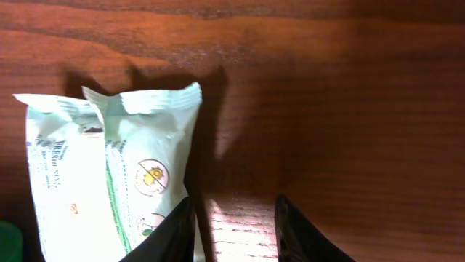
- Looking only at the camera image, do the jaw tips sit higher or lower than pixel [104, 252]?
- Higher
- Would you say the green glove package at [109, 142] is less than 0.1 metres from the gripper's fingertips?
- Yes
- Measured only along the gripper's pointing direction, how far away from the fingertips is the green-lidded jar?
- 0.009 metres
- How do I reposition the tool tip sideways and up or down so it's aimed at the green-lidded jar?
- 0.107 metres to the left and 0.030 metres down
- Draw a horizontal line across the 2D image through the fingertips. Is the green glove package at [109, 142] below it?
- No
